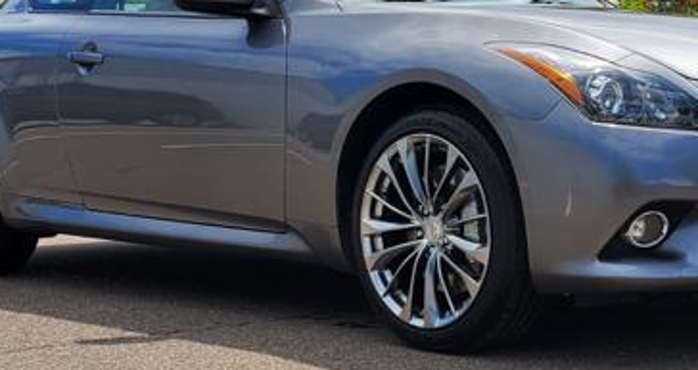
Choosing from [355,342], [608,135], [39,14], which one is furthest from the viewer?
[39,14]

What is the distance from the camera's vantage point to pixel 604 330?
17.4 feet

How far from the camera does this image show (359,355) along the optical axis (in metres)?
4.97

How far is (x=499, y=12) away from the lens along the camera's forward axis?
16.5 feet

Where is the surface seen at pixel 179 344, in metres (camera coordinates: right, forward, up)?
(-0.61, 5.30, -0.57)

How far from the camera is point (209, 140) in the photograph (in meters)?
5.61

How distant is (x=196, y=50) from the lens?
5.70 meters

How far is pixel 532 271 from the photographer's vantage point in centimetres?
455

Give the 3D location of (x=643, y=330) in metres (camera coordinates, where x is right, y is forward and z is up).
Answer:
(1.08, 5.31, -0.53)

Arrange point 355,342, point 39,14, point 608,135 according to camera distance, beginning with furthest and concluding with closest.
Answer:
1. point 39,14
2. point 355,342
3. point 608,135

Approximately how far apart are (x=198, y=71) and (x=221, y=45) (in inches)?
5.5

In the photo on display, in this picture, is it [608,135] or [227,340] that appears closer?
[608,135]

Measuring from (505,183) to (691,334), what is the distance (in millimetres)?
1112

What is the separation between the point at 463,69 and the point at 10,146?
9.25 ft

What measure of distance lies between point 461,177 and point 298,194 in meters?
0.76

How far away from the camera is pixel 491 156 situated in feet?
15.2

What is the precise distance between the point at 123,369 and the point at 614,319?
6.20 ft

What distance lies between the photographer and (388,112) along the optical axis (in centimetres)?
508

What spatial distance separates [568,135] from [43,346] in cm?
213

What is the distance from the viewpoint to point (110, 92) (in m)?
6.11

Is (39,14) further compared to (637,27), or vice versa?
(39,14)

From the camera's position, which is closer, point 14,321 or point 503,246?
point 503,246

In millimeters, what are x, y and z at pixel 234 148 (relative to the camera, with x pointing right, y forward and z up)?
(-428, 5523, 137)
